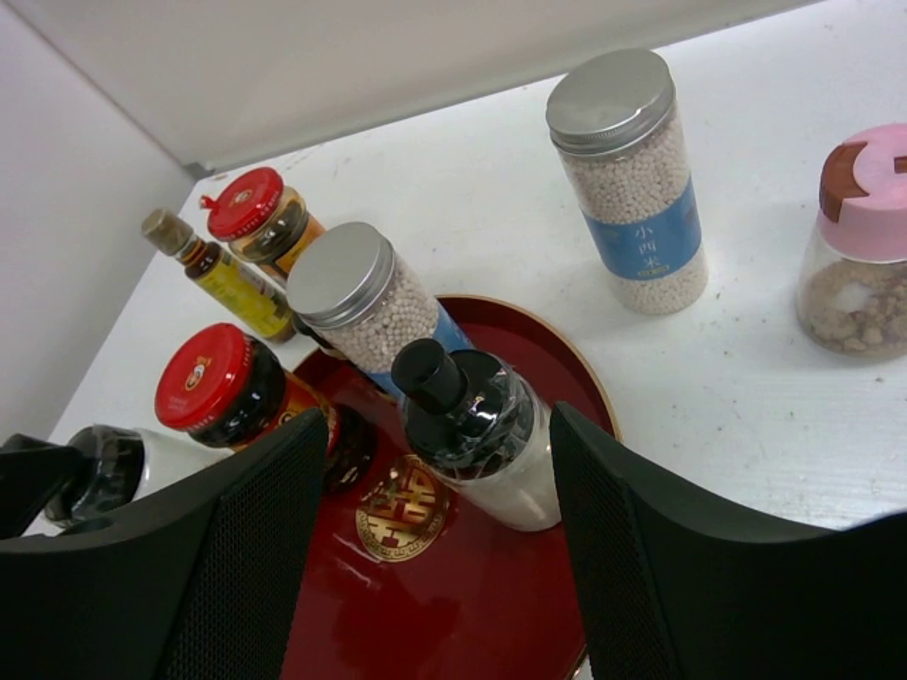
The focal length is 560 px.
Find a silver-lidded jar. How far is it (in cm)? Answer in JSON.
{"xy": [612, 116], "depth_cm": 24.4}
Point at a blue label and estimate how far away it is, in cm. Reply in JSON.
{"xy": [644, 251], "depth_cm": 30.3}
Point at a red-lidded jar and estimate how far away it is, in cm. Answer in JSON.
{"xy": [260, 216], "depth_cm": 38.5}
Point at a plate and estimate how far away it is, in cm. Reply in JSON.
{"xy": [420, 588], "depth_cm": 33.2}
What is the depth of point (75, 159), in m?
0.736
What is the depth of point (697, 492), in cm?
8.7
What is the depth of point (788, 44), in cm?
41.9
